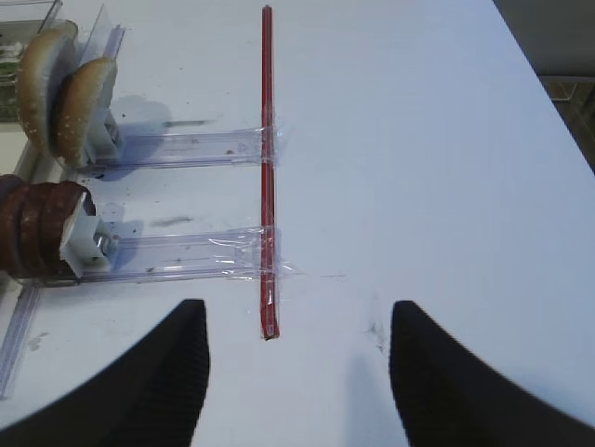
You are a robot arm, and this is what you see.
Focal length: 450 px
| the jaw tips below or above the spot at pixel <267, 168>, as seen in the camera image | below |
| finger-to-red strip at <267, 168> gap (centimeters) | 27.6 |
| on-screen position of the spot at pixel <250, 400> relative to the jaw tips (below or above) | below |
